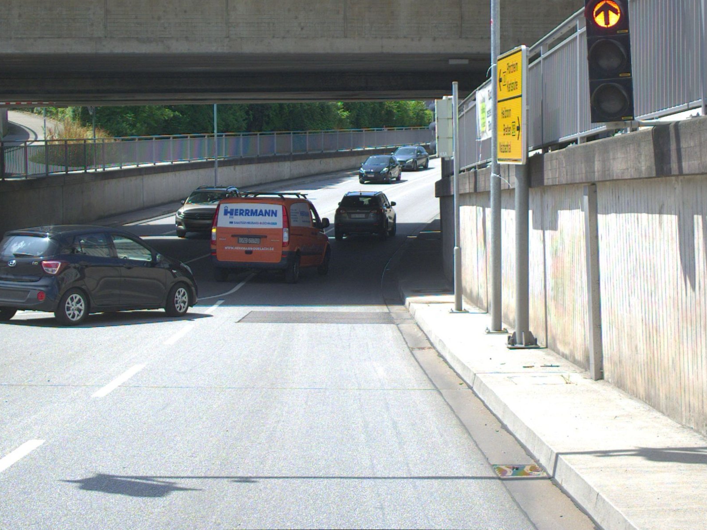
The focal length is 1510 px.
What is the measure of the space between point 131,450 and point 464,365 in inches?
264

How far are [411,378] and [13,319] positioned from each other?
9725 millimetres

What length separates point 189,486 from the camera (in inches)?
356

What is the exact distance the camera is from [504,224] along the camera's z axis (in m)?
22.2

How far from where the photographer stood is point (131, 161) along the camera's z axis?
6232 cm

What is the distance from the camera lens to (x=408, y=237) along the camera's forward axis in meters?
50.7

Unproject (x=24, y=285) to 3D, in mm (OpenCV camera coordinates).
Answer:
(-4800, 293, 22075)

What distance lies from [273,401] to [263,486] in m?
4.48

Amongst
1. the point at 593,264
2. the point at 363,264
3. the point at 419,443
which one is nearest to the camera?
the point at 419,443

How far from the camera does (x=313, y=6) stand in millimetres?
31752

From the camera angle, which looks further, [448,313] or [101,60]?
[101,60]

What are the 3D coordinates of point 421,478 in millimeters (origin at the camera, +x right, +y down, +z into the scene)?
(421, 1308, 9319)

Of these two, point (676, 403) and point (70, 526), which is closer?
point (70, 526)

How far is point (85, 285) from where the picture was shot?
74.2ft

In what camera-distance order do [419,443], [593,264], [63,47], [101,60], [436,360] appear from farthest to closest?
[101,60] → [63,47] → [436,360] → [593,264] → [419,443]

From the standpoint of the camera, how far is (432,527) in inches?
315

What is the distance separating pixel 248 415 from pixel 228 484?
361 cm

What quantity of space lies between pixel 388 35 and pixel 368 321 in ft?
33.3

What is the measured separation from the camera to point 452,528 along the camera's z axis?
785 cm

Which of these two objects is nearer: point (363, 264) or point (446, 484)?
point (446, 484)

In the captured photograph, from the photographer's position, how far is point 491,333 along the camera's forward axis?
19.8 meters

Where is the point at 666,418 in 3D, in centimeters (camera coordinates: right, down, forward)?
(233, 113, 1129)

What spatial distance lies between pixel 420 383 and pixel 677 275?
15.9 ft
